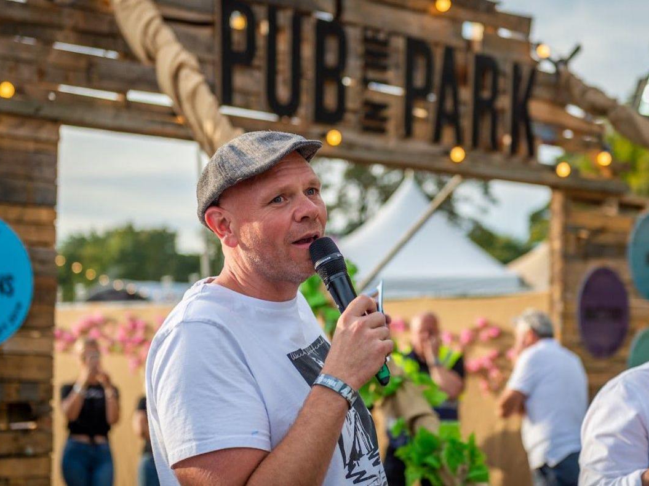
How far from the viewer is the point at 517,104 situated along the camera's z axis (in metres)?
6.36

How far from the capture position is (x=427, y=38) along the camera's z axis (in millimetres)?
6136

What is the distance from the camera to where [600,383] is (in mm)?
6794

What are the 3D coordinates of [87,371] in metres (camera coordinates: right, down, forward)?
(-1.64, 0.89, 6.02)

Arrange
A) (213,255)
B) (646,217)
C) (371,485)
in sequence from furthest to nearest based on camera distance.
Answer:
(213,255) > (646,217) > (371,485)

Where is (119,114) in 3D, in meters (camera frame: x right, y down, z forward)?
(-1.17, -0.73, 4.96)

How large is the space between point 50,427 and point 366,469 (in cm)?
344

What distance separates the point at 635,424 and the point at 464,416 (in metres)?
5.35

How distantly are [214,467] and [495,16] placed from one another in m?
5.61

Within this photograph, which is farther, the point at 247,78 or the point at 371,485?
the point at 247,78

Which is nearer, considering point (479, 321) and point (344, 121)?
point (344, 121)

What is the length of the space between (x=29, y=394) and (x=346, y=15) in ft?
10.2

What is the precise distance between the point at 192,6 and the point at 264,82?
62cm

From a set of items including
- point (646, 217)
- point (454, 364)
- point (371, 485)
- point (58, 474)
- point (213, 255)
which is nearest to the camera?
point (371, 485)

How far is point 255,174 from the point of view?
1637 millimetres

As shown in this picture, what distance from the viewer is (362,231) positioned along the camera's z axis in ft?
39.3

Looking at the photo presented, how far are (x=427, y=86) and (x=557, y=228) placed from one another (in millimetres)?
1711

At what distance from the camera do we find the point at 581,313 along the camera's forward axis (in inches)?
264

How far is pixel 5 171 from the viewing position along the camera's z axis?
15.3 ft

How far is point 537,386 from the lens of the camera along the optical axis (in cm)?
499

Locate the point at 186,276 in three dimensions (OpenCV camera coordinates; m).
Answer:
(-9.50, 2.33, 59.57)

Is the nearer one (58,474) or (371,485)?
(371,485)

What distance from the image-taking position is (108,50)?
514 cm
